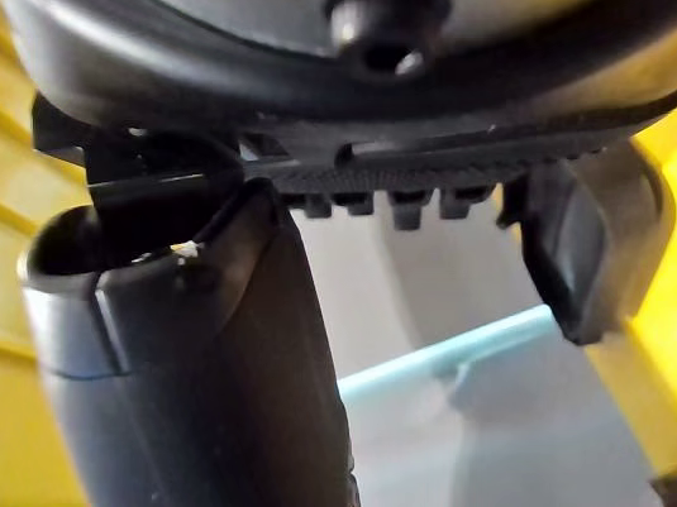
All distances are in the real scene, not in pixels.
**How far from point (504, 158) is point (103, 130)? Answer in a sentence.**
The vector from point (103, 130) to point (504, 158) has a length of 2.9 inches.

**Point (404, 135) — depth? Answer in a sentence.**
The camera sees point (404, 135) at a depth of 2.5 inches.

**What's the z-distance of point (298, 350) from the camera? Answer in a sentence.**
From the viewpoint of this photo, point (298, 350) is 2.9 inches away.

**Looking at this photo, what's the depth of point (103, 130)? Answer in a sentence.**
Point (103, 130) sits 2.6 inches from the camera.

